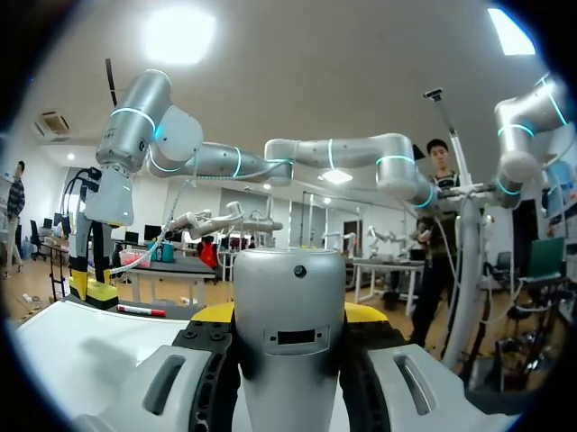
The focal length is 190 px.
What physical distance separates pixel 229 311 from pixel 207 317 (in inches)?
0.48

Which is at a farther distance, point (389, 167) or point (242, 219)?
point (242, 219)

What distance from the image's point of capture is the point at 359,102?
187.1 centimetres

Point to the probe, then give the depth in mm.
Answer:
[288, 334], 66 mm

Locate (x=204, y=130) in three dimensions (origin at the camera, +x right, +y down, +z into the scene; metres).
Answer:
(-1.396, -1.463, 2.515)

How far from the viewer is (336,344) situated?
0.234ft

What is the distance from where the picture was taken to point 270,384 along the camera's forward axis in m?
0.061

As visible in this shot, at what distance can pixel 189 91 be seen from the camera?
1.628m

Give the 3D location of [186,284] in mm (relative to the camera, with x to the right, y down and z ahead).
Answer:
(-2035, 1186, 3096)

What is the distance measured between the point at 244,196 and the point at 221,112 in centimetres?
277.0

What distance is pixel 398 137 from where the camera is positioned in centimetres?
45.5

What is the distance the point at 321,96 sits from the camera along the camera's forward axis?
1.869 m

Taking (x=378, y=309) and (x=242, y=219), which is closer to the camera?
(x=242, y=219)

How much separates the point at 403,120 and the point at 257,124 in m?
2.079

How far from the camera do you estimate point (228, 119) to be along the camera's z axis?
7.591 feet

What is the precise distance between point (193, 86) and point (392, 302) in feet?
14.322

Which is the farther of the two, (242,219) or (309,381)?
(242,219)

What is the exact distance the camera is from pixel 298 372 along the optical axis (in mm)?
62
